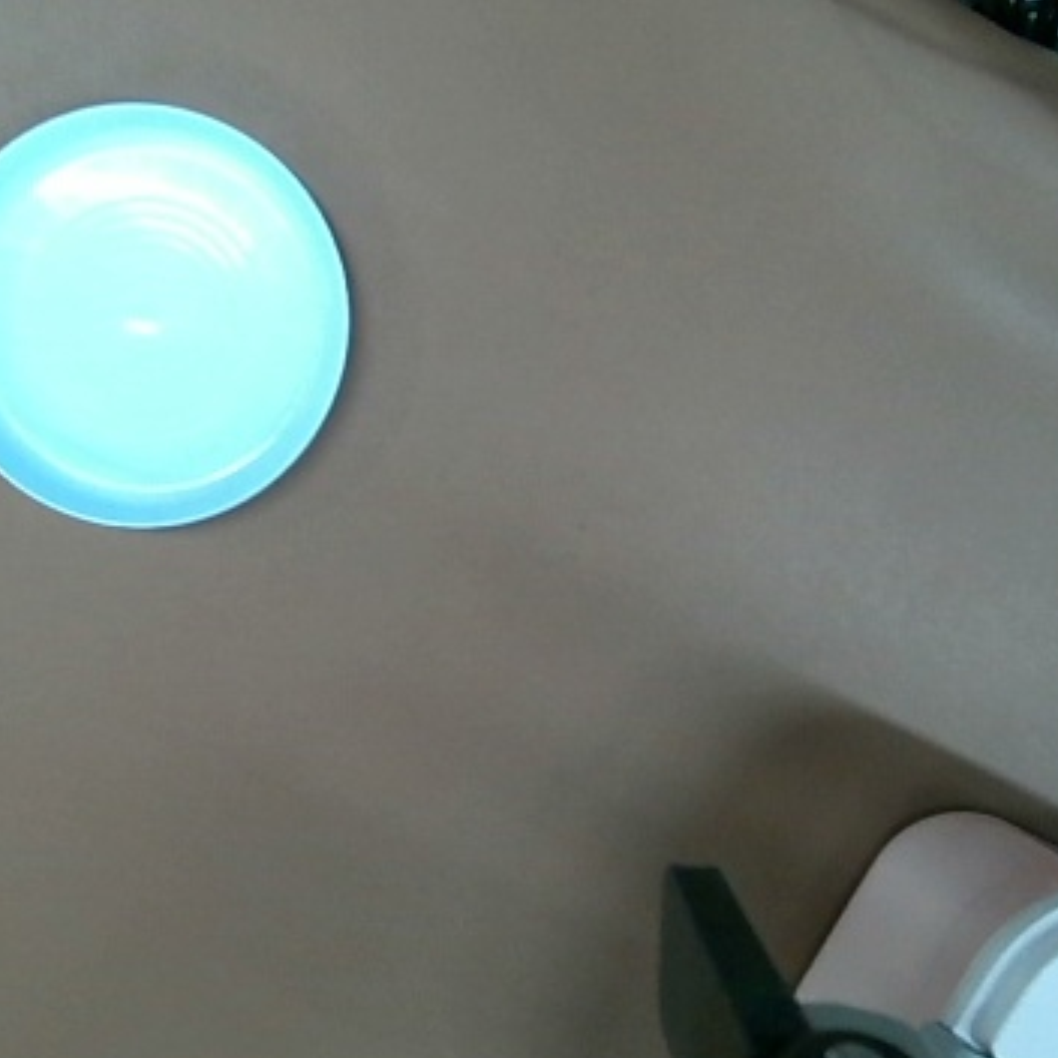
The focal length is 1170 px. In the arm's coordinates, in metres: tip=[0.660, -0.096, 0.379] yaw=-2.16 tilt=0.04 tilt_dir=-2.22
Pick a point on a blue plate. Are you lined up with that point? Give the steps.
Blue plate: pixel (136, 311)
Where the gripper would land: (340, 550)
Error right in the image ≈ -0.089 m
Error up in the image ≈ 0.113 m
Image right, in the arm's axes = (cos(yaw), sin(yaw)) = (cos(-2.16), sin(-2.16)) = (-0.556, -0.831)
Image up, in the arm's axes = (-sin(yaw), cos(yaw)) = (0.831, -0.556)
Move = error right * image right + error up * image up = -0.089 * (-0.556, -0.831) + 0.113 * (0.831, -0.556) = (0.143, 0.011) m
Goal = tip + move = (0.660, -0.096) + (0.143, 0.011) = (0.803, -0.085) m
Distance to move = sqrt(0.143^2 + 0.011^2) = 0.143 m
Lined up (within 0.02 m)? 0.143 >= 0.02, so no
